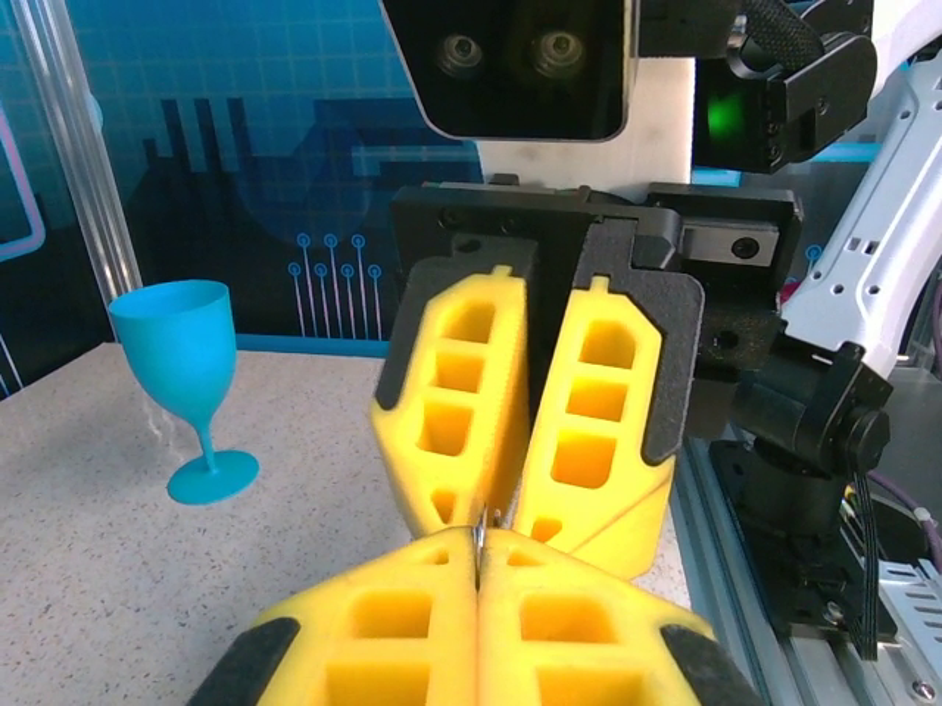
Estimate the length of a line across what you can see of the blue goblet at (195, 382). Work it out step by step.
Actual span ≈ 18.2 cm
Edge pixels: (163, 284), (232, 495)
Apparent span = √((232 − 163)² + (495 − 284)²) = 222 px
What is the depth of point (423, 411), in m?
0.111
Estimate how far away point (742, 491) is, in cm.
43.5
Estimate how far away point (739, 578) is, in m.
0.383
